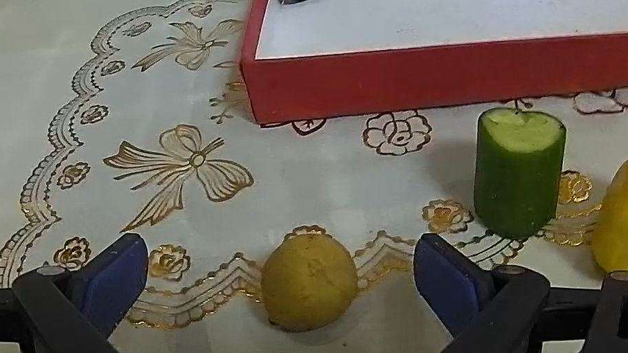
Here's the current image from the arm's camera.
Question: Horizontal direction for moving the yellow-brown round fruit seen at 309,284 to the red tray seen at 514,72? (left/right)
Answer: right

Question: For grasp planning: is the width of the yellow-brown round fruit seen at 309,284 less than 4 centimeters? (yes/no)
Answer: yes

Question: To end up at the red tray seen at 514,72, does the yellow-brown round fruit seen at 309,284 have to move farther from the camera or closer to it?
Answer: farther

